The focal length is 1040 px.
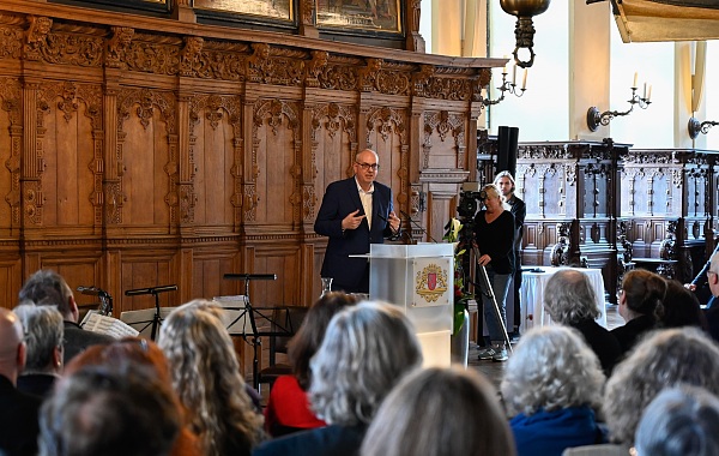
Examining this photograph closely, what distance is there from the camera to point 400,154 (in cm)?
982

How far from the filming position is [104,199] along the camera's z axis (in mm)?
7820

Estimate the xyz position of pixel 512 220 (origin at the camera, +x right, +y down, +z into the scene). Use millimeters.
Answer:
(1372, -70, 9352)

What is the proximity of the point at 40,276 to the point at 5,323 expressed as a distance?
1604mm

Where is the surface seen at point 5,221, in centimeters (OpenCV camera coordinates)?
(-249, -5, 734)

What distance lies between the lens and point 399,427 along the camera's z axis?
1674 mm

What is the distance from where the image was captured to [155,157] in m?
8.20

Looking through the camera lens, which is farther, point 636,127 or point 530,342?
point 636,127

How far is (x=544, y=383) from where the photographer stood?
3053mm

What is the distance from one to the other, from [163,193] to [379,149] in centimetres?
230

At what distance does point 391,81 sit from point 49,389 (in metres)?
6.69

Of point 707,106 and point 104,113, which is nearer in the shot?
point 104,113

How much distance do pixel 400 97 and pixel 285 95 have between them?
1303 millimetres

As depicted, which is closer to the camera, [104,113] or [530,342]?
[530,342]

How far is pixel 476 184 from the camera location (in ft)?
28.7

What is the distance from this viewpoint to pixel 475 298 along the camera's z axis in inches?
364

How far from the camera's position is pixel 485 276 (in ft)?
28.9

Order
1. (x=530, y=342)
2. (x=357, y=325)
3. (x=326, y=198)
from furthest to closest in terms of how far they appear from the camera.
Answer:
(x=326, y=198) → (x=530, y=342) → (x=357, y=325)

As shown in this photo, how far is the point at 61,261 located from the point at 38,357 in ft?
14.1

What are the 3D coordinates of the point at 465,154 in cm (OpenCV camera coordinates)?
(105, -73, 1033)

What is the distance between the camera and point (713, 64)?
61.7 feet

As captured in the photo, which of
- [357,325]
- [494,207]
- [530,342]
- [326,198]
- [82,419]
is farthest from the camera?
[494,207]

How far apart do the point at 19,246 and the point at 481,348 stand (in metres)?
4.57
